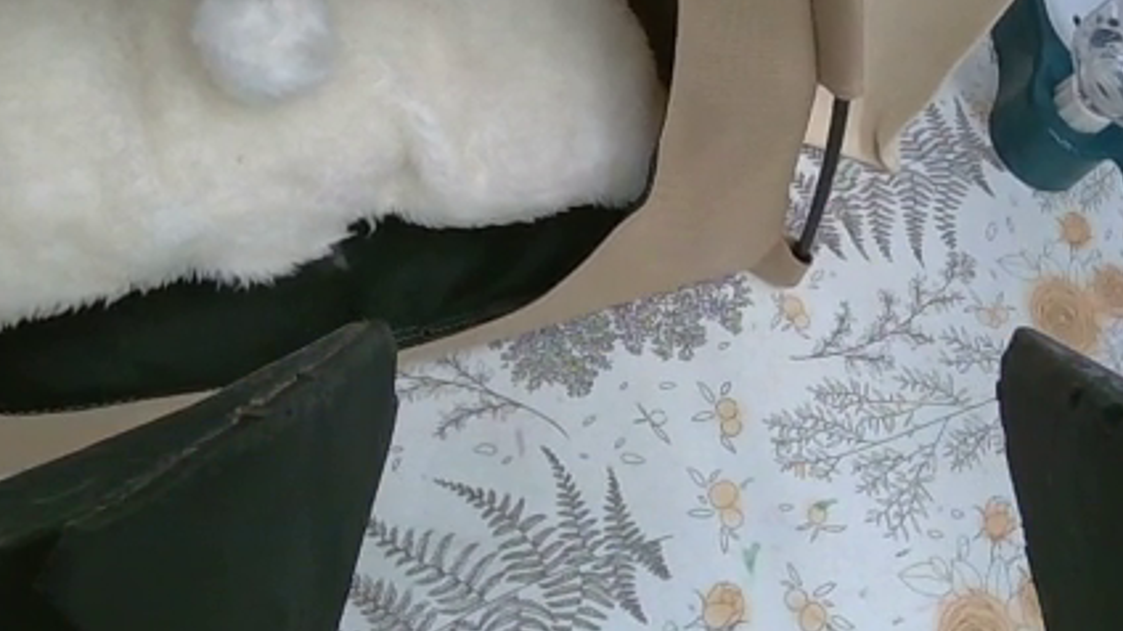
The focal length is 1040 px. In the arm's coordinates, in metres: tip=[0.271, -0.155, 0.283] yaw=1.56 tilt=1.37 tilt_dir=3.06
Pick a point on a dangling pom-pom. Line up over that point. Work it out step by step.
Dangling pom-pom: at (260, 27)
Spot straight below the gripper: (444, 596)
Error right in the picture ~ -0.087 m
Error up in the picture ~ 0.131 m
Picture right, in the arm's axes = (cos(yaw), sin(yaw)) = (cos(1.56), sin(1.56)) = (0.011, 1.000)
Picture up, in the arm's axes = (-sin(yaw), cos(yaw)) = (-1.000, 0.011)
Move = error right * picture right + error up * picture up = -0.087 * (0.011, 1.000) + 0.131 * (-1.000, 0.011) = (-0.132, -0.086) m
Target = tip + move = (0.271, -0.155) + (-0.132, -0.086) = (0.139, -0.241) m
Length of the move = sqrt((-0.132)**2 + (-0.086)**2) = 0.158 m
Lined up before the move (within 0.02 m)? 0.158 >= 0.02, so no
